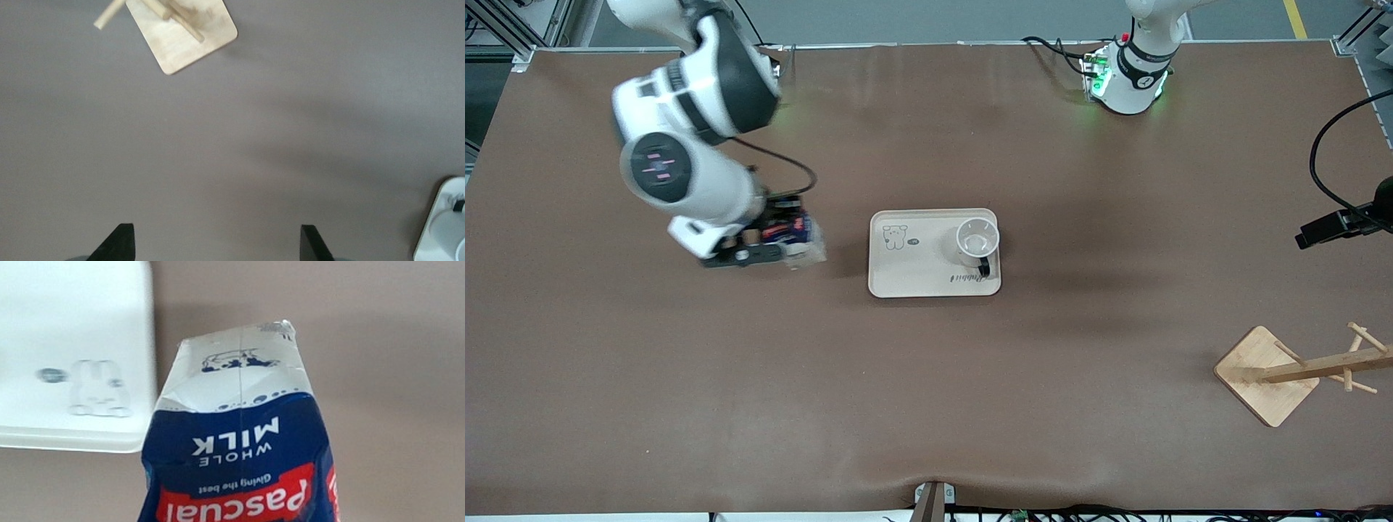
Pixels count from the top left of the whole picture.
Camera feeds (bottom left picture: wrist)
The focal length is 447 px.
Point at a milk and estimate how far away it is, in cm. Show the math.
Pixel: (242, 479)
Edge pixels: (144, 499), (335, 484)
Apparent size = √((335 − 144)² + (499 − 484)²) = 192 px
Real size ≈ 5.4 cm
Depth = focal length × real size / apparent size = 447 × 5.4 / 192 = 12.6 cm
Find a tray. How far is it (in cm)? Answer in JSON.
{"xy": [12, 341], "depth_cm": 42.0}
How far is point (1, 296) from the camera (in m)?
0.402
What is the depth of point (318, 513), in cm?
11.7
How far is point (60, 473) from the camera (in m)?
0.494
